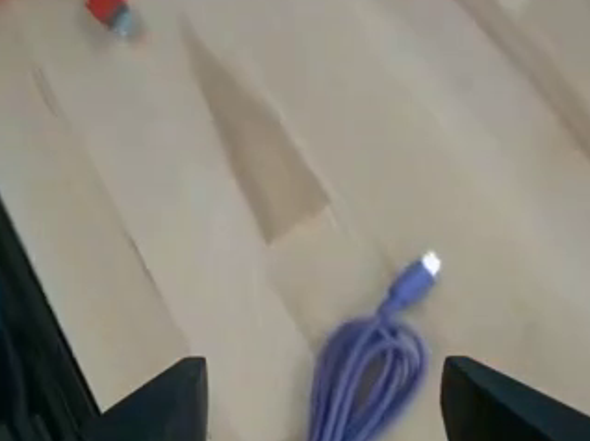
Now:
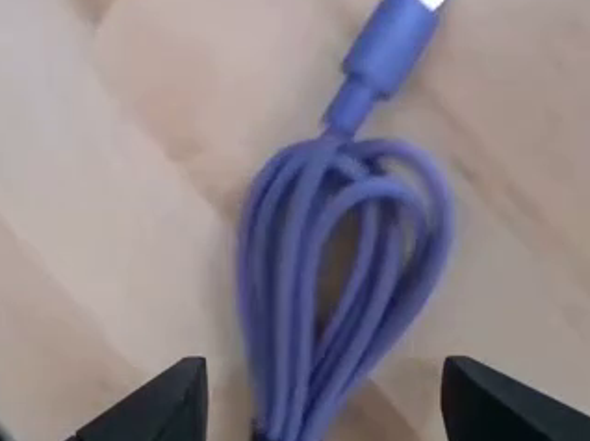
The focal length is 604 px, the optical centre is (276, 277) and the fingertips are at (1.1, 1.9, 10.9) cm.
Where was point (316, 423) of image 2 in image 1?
out of view
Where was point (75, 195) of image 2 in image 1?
[228, 323]
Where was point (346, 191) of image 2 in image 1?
[380, 342]
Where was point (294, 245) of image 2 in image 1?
[351, 364]
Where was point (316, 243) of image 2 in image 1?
[362, 365]
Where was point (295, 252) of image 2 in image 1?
[351, 368]
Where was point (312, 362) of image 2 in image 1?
[345, 429]
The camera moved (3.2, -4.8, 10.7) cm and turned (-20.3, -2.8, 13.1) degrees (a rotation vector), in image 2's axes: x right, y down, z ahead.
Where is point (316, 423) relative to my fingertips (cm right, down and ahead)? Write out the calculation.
Match in image 1: out of view, so can't triangulate
Depth ≈ 11.7 cm
Right of the camera = (x - centre x) · depth / focal length = (316 - 276) · 11.7 / 604 = 0.8 cm
Down from the camera = (y - centre y) · depth / focal length = (423 - 277) · 11.7 / 604 = 2.8 cm
From the fingertips = (right, down, depth) - fingertips = (0.8, 2.8, 11.7) - (1.1, 1.9, 10.9) = (-0.3, 0.9, 0.8) cm
Would closing now pinch that exact spot? maybe
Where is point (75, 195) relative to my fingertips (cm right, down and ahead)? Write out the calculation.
Match in image 1: (228, 323)
Lens distortion: small
With the camera's turn undone = (228, 323) rotated by (20.3, 2.8, -13.1) degrees = (243, 113)
Disparity in x = 243 - 75 = 168 px
Pixels from centre = 243 - 276 = -33 px
Depth = (focal length · move right - pixels from centre · move ahead) / disparity = (604 · 3.2 - (-33) · 10.7) / 168 = (1932.8 - (-353.1)) / 168 = 2285.9 / 168 = 13.6 cm
Right of the camera = (x - centre x) · depth / focal length = (75 - 276) · 13.6 / 604 = -4.5 cm
Down from the camera = (y - centre y) · depth / focal length = (195 - 277) · 13.6 / 604 = -1.8 cm
From the fingertips = (right, down, depth) - fingertips = (-4.5, -1.8, 13.6) - (1.1, 1.9, 10.9) = (-5.6, -3.7, 2.7) cm
Would closing now pinch that exact spot? no
